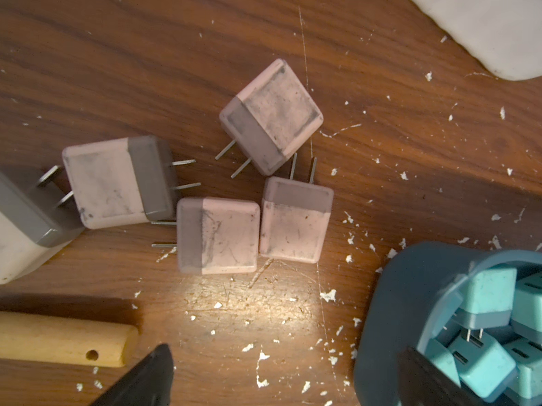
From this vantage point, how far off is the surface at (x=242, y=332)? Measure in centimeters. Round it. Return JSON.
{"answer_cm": 17}

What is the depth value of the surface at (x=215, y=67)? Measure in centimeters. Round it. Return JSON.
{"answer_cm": 14}

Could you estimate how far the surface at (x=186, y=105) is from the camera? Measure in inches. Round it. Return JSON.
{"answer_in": 6}

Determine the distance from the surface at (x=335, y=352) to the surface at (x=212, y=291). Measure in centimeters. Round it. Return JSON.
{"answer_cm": 11}

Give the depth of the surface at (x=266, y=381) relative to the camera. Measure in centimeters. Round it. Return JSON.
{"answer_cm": 17}

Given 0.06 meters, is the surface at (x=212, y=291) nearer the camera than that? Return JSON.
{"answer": false}

